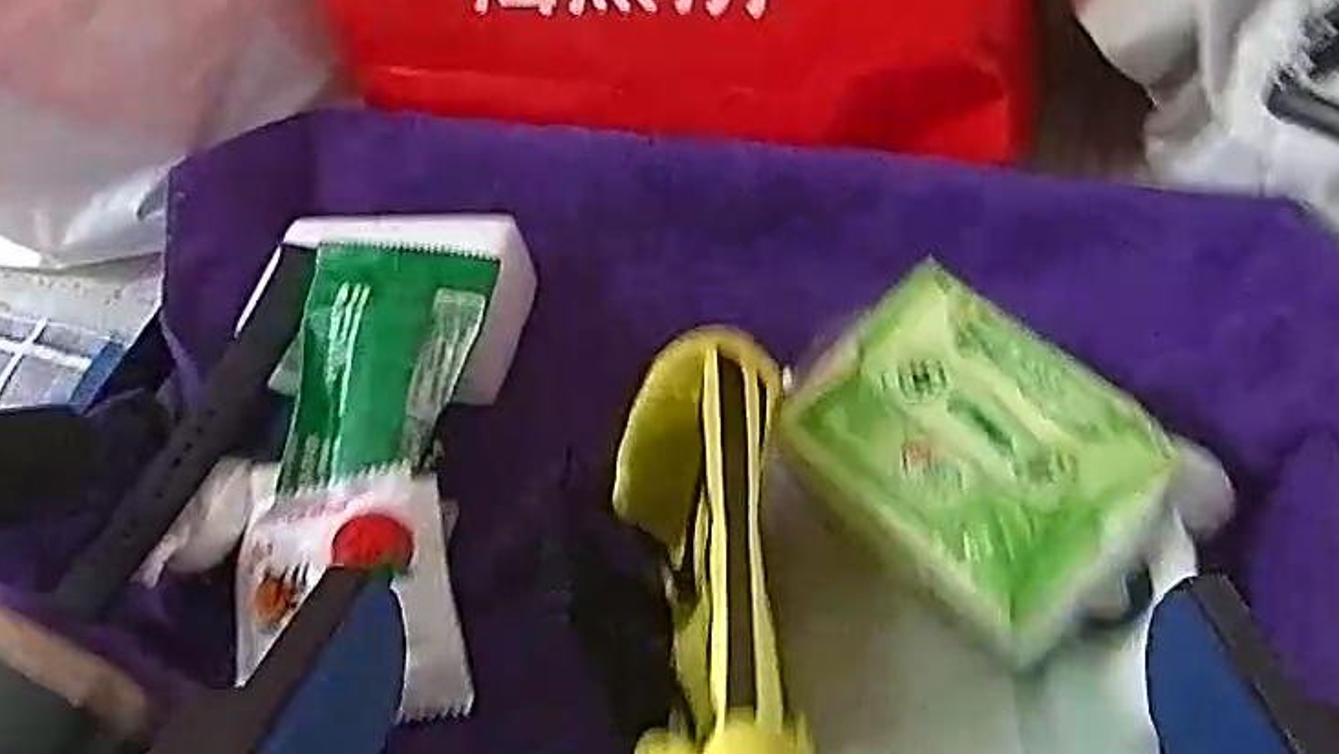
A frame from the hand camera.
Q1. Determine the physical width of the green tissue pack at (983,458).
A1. around 7.7 centimetres

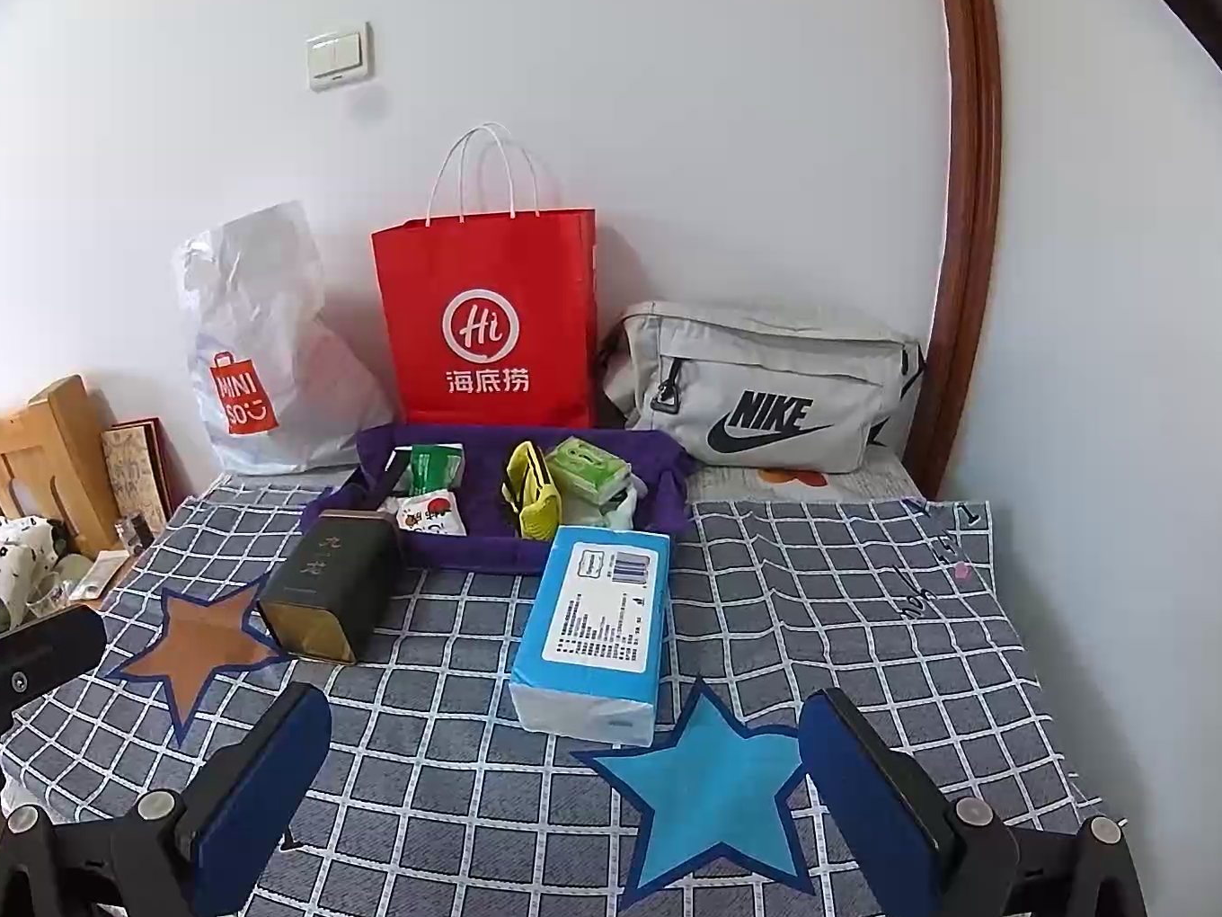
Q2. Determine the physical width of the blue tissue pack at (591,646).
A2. around 9.0 centimetres

